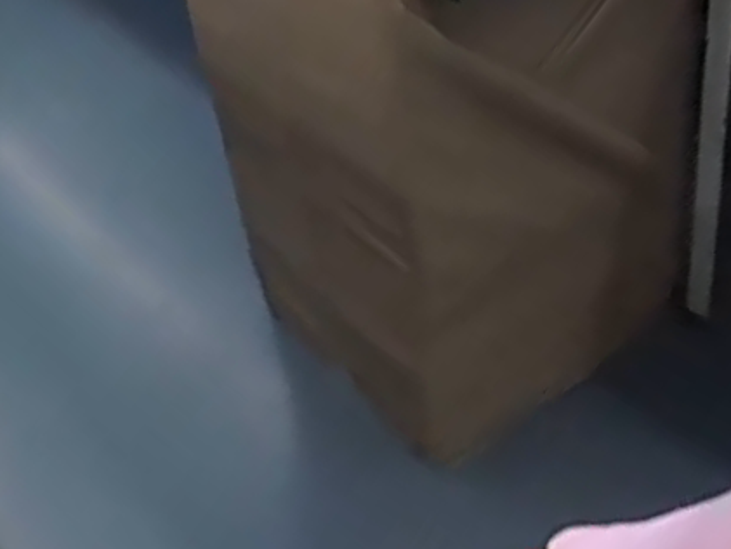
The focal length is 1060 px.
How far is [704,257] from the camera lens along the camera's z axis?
148.9 centimetres

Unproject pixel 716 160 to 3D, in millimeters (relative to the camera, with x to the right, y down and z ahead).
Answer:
(468, -152, 1437)

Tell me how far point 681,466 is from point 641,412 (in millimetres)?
105

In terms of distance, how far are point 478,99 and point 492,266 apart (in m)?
0.251

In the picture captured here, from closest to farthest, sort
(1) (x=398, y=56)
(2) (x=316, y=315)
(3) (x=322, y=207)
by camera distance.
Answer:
(1) (x=398, y=56), (3) (x=322, y=207), (2) (x=316, y=315)

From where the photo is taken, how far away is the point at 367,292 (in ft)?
4.520

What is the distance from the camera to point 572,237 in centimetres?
135.2

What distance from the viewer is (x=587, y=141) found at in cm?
126.3

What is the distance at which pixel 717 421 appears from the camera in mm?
1483

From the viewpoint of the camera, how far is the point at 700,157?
144.5 cm

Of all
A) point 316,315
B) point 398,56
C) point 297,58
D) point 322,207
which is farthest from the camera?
point 316,315

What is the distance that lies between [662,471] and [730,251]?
32.8 cm

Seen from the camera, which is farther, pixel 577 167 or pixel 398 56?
pixel 577 167

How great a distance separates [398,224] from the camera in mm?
1232

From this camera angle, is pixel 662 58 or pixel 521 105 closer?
pixel 521 105

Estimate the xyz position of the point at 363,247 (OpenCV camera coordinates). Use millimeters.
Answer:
(-3, -34, 1325)

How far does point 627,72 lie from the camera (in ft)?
4.351

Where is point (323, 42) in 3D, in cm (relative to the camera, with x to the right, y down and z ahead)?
(-4.6, -25.2, 115.1)

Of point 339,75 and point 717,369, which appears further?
point 717,369

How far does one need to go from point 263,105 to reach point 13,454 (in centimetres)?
102.5

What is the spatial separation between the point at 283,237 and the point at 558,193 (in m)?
0.415

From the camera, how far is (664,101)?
137.6 cm

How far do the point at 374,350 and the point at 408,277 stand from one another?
21.9 centimetres
